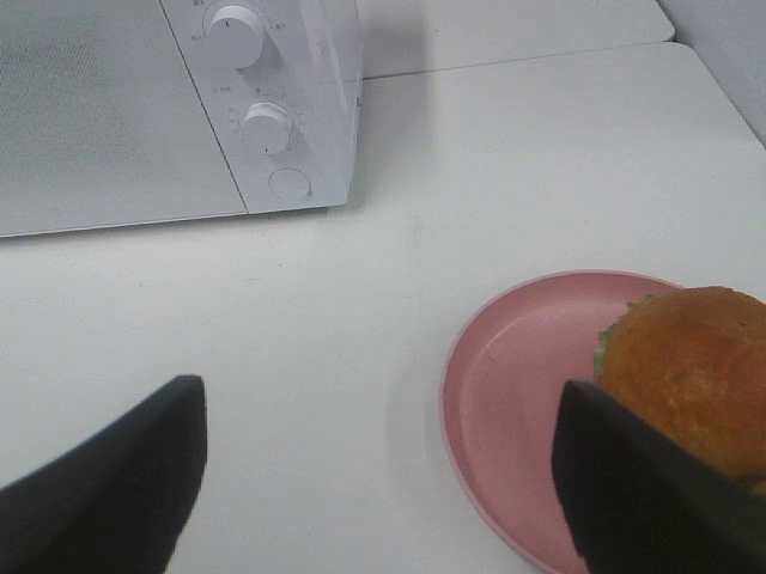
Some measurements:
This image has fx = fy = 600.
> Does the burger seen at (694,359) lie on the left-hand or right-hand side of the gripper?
Right.
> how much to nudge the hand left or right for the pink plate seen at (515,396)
3.5 inches to the right.
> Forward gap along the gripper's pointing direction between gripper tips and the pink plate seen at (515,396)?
Around 8.8 inches.
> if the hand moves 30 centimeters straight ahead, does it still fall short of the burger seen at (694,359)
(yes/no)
No.
